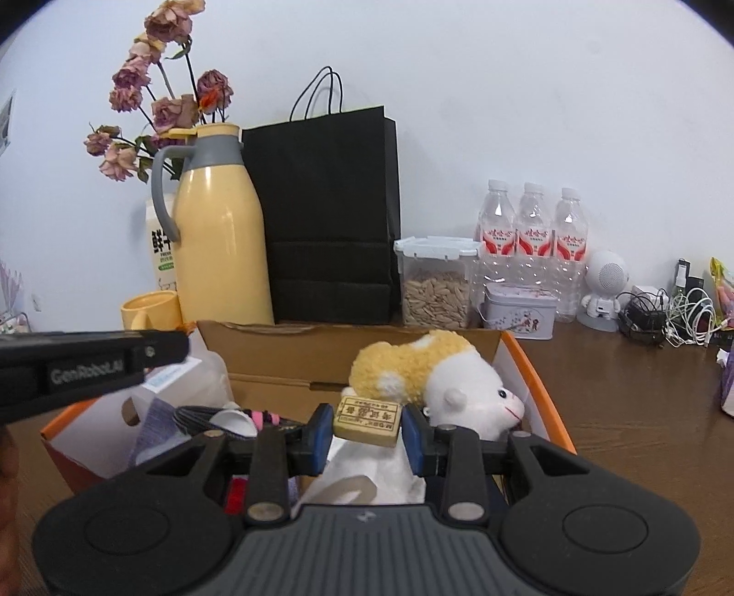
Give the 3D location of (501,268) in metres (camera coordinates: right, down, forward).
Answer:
(0.210, -0.098, 0.502)

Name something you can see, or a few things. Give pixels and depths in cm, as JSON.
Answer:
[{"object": "small tan block", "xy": [368, 421], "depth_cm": 12.7}]

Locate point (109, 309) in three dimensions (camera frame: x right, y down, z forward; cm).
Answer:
(-79.6, -6.5, 83.2)

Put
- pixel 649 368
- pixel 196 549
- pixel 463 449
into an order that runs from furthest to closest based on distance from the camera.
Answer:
pixel 649 368 → pixel 463 449 → pixel 196 549

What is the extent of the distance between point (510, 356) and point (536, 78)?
499 mm

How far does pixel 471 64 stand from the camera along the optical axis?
1.397ft

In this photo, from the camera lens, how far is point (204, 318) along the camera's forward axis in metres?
0.422

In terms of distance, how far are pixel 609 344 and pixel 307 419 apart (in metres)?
0.446

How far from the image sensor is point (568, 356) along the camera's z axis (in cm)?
39.7

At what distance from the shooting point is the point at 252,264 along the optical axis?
1.428ft

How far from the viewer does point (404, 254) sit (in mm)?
450

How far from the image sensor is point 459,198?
52.7 centimetres

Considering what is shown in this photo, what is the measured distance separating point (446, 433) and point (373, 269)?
0.411 meters

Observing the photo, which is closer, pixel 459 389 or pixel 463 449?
pixel 463 449

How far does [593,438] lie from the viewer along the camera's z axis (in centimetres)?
24.5

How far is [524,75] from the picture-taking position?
16.14 inches

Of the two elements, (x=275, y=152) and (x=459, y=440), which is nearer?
(x=459, y=440)

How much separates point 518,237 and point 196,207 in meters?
0.470
